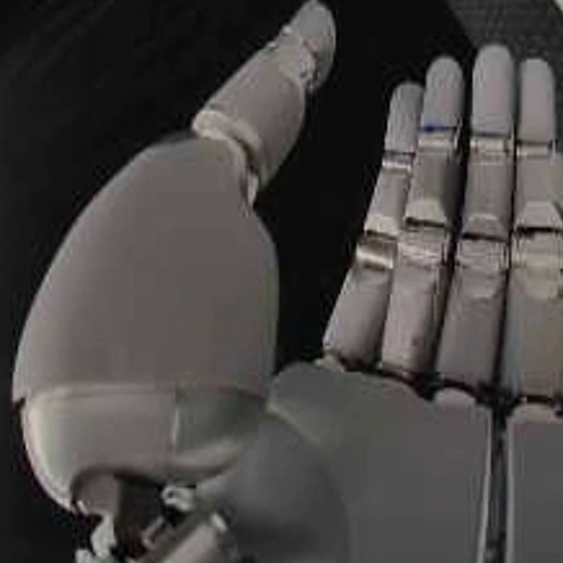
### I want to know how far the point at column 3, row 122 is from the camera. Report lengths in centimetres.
About 120.5 cm.

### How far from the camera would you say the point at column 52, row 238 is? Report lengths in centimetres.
About 97.0 cm.

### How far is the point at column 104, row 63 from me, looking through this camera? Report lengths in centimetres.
About 103.9 cm.

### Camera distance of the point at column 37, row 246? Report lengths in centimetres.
About 99.1 cm.

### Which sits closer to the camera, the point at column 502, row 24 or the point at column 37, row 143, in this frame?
The point at column 502, row 24.

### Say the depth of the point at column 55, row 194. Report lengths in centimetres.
About 100.0 cm.

